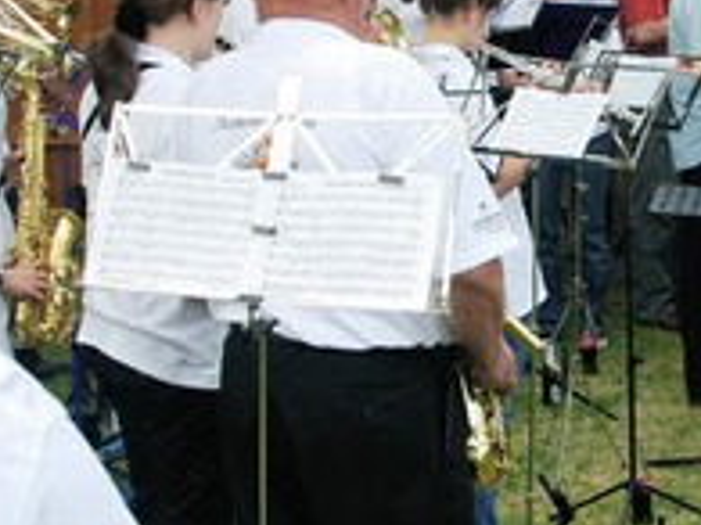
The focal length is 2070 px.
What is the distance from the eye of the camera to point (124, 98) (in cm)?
414

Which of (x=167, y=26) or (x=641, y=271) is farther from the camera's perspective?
(x=641, y=271)

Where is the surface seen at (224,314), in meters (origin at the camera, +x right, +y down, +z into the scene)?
(-0.22, 0.09, 3.63)

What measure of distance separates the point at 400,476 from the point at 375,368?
194mm

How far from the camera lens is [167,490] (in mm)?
4177

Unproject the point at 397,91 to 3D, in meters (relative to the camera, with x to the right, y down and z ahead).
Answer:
(0.08, -0.28, 3.40)

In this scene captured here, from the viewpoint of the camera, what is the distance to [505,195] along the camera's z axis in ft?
17.5

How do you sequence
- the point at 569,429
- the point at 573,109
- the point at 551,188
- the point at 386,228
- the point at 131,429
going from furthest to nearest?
the point at 551,188
the point at 569,429
the point at 573,109
the point at 131,429
the point at 386,228

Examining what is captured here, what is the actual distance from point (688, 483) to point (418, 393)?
3.03 meters

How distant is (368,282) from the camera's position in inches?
123

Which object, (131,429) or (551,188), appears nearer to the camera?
(131,429)

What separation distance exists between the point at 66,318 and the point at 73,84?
73 centimetres

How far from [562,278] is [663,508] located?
267cm

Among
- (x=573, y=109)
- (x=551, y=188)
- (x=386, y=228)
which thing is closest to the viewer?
(x=386, y=228)

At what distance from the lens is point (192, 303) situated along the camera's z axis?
4014mm

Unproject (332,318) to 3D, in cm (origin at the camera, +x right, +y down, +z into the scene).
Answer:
(-3, 9, 348)

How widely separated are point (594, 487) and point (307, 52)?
3166 mm

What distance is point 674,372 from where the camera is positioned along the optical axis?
7985 millimetres

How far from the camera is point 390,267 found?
10.3 ft

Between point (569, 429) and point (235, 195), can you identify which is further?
point (569, 429)

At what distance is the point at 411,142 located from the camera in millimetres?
3300

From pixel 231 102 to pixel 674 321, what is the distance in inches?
223

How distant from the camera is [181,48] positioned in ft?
14.0
